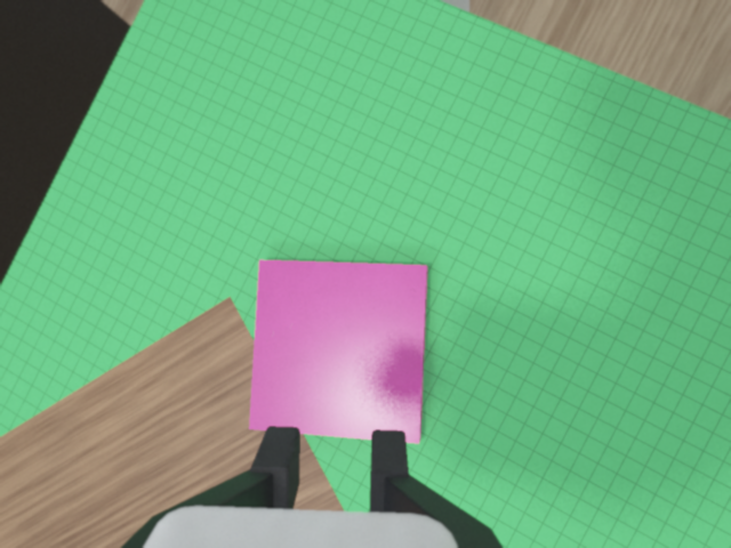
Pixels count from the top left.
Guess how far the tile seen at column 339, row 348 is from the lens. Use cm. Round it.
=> Looks like 28 cm.
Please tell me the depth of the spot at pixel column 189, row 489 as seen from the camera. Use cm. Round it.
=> That's 30 cm.
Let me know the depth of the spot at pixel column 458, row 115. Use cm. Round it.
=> Roughly 29 cm.
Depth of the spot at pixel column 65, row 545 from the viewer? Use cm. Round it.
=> The spot at pixel column 65, row 545 sits about 30 cm away.
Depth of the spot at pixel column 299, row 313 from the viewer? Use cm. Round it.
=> Its depth is about 28 cm.
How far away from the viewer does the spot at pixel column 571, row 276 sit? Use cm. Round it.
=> Approximately 27 cm.
